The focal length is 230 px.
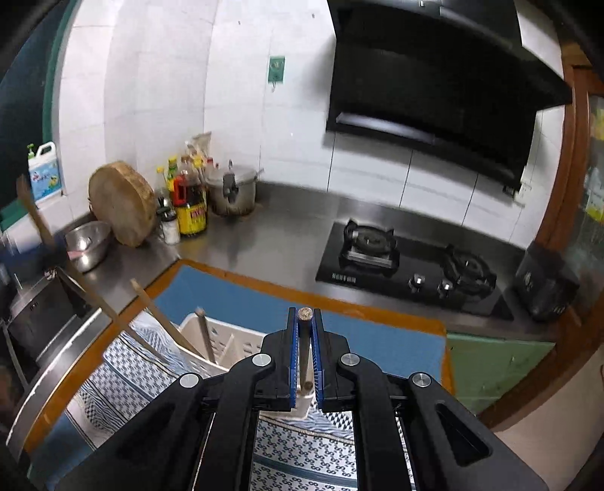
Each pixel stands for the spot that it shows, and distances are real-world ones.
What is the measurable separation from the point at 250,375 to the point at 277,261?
654 millimetres

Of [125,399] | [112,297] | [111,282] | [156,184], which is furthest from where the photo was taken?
[156,184]

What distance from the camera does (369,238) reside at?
2.623ft

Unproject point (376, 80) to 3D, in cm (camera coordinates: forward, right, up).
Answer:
(63.2, 27.3, 64.2)

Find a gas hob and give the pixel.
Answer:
(411,264)

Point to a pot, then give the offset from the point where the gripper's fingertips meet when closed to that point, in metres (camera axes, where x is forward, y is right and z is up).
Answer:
(232, 188), offset (0.641, -0.243, 0.277)

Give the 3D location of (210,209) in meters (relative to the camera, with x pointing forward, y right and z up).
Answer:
(0.975, -0.408, 0.214)

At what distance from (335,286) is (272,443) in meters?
0.449

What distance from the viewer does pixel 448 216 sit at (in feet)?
2.944

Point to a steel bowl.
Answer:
(87, 243)

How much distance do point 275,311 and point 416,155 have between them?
0.819m

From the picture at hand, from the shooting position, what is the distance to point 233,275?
62.6 cm

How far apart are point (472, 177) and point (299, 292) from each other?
0.894 meters

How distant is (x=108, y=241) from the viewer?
61.6cm

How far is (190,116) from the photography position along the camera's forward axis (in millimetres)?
846

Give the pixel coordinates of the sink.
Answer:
(41, 317)

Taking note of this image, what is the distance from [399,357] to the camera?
41.2cm

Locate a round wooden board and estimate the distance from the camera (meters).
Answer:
(123, 201), 0.588 meters

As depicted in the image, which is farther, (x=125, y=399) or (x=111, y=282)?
(x=111, y=282)

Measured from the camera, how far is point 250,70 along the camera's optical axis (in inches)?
30.48

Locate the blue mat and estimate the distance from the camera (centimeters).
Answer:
(245,302), 51.3 centimeters

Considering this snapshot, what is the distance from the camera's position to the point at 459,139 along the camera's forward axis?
66.5 cm

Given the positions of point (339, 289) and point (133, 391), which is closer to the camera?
point (133, 391)
